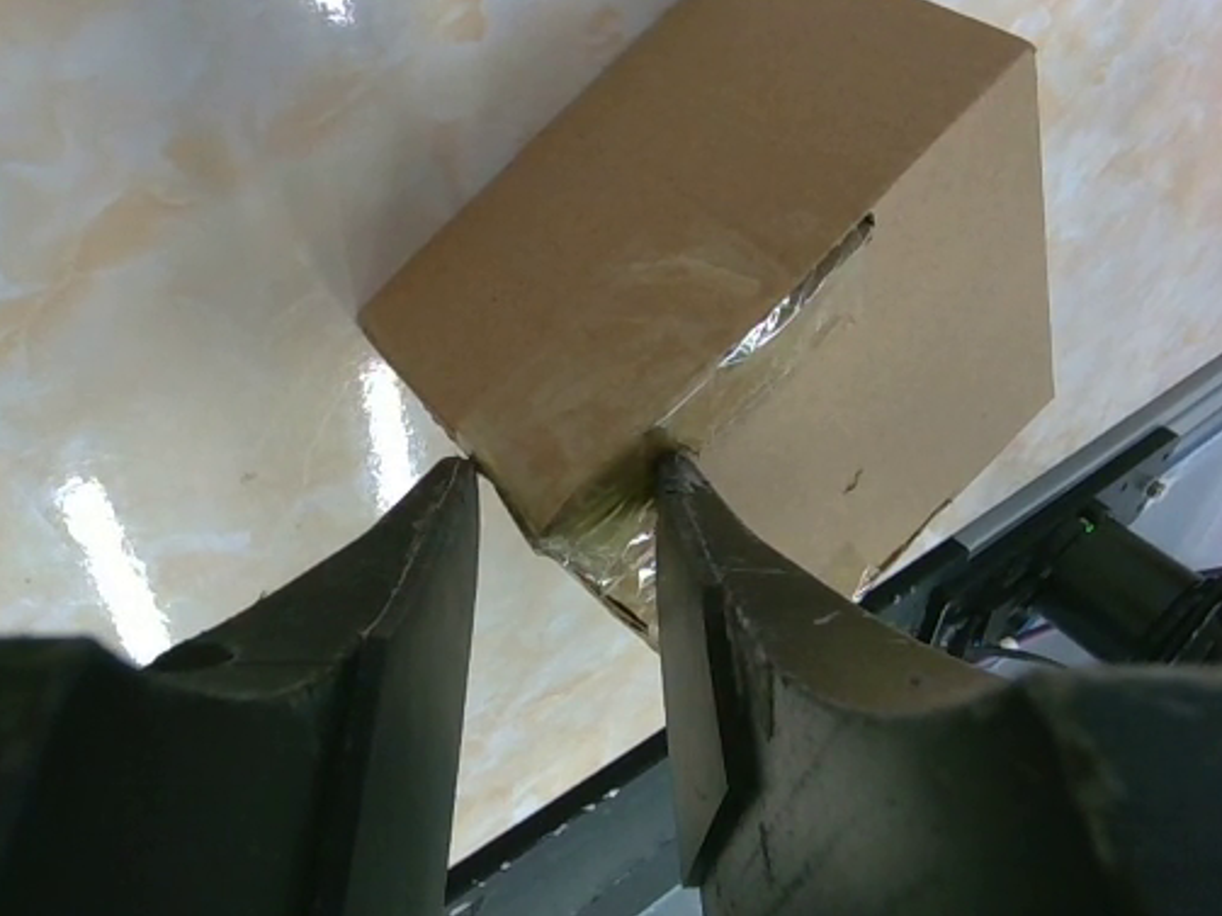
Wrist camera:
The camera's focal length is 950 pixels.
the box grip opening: 0.10 metres
